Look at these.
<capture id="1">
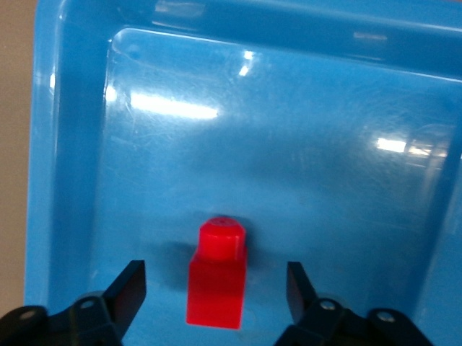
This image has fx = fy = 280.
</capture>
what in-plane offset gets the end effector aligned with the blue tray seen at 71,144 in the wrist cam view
left by 8.2 centimeters / up by 8.0 centimeters
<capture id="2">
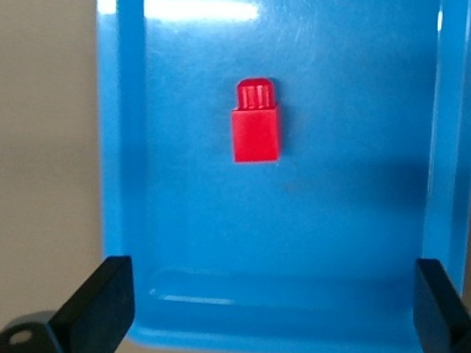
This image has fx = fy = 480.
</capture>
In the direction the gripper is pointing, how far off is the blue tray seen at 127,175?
about 18.9 centimeters
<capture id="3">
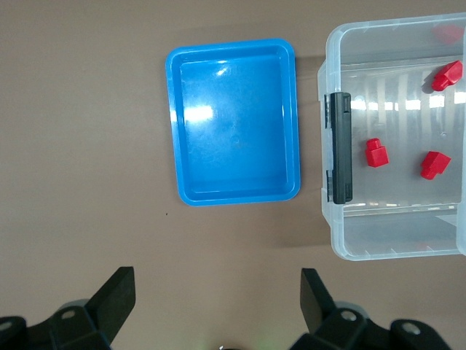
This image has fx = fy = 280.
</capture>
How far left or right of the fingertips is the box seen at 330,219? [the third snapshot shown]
right by 17.7 centimeters
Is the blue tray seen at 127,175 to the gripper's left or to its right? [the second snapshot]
left
